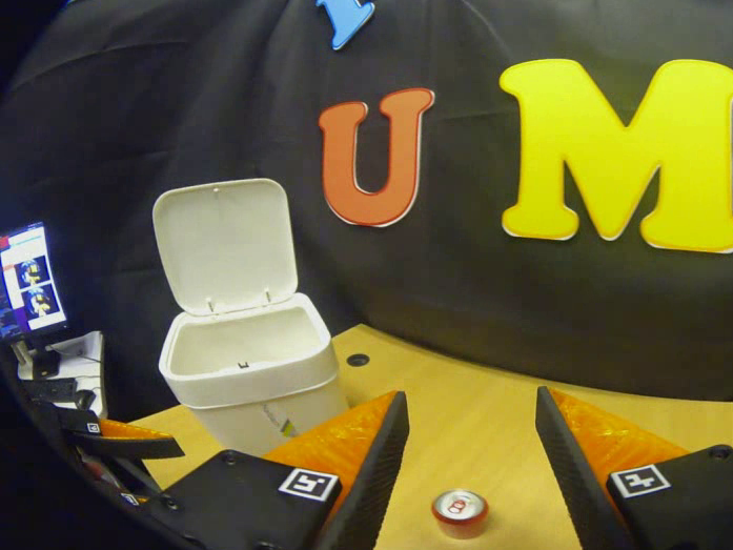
Would you say point (589, 334) sits under 0.2 metres away from the camera? Answer in JSON. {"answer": false}
Q: distance between point (239, 168) and point (355, 110), in meters? Answer in JSON. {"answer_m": 0.377}
Work out whether point (245, 381) or point (355, 110) is the more distant one. Answer in JSON. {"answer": "point (355, 110)"}
How much further from the camera does point (375, 343) appear to be than point (360, 217), in meters? Answer in JSON. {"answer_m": 0.163}
